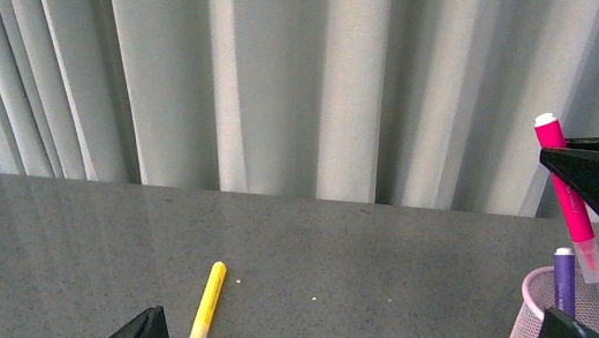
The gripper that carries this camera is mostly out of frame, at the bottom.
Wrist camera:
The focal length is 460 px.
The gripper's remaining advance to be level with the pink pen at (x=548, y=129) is 0.222 meters.
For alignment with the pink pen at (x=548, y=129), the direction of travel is right.
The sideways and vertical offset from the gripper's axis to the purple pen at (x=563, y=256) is 0.195 meters right and 0.129 meters down.
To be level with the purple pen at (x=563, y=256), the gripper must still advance 0.224 meters.
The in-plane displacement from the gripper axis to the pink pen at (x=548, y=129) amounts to 0.155 meters right and 0.026 meters down.
